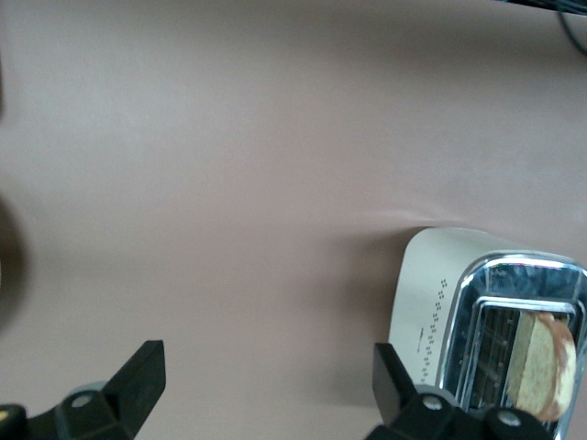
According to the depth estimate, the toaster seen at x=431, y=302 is 404 mm from the camera.
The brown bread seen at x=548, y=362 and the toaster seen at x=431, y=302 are 118 mm apart.
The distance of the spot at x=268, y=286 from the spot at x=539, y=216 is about 421 mm.
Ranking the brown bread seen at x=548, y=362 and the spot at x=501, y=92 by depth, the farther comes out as the spot at x=501, y=92.
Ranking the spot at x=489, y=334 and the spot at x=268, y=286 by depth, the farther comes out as the spot at x=268, y=286.
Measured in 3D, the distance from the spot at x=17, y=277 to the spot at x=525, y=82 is 774 mm.
